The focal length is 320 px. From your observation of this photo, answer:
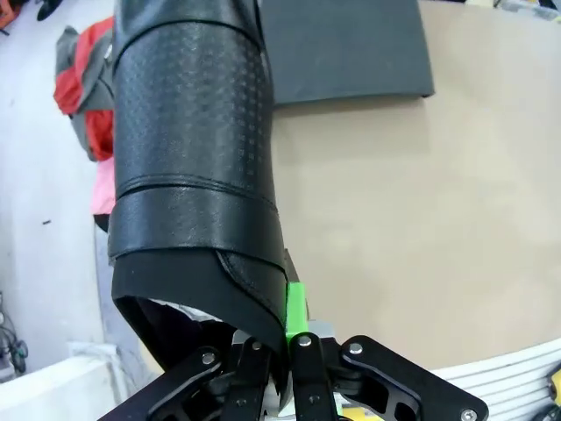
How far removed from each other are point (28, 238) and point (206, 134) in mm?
2201

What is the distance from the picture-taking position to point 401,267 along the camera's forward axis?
0.407 m

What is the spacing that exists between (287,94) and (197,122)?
12.16 inches

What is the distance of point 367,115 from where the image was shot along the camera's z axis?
42.8cm

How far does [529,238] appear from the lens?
0.377 m

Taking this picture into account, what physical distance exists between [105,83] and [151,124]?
775 mm

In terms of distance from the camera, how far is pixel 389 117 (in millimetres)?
423

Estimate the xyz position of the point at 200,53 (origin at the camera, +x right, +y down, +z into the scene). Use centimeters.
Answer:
(-3.0, -5.9, 10.3)

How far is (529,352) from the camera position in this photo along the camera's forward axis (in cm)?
47.5

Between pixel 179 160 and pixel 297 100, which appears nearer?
pixel 179 160

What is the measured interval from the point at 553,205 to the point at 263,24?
0.513 meters

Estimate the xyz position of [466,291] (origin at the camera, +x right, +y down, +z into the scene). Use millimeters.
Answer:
(261, 107, 390)

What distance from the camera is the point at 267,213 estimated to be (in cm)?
11.3

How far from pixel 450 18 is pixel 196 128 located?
54.3cm

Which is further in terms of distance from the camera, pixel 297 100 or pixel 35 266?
pixel 35 266

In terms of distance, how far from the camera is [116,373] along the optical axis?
139.6 centimetres

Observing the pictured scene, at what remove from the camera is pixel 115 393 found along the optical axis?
138.1cm

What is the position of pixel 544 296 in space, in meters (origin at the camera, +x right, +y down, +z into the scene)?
(0.413, 0.127, 0.365)

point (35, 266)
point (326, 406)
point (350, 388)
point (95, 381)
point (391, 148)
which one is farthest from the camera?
point (35, 266)

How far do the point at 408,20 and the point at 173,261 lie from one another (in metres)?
0.422

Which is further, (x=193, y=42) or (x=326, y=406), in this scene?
(x=193, y=42)

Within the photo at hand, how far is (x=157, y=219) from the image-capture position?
93mm

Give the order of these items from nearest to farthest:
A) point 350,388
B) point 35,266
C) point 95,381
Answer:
point 350,388
point 95,381
point 35,266
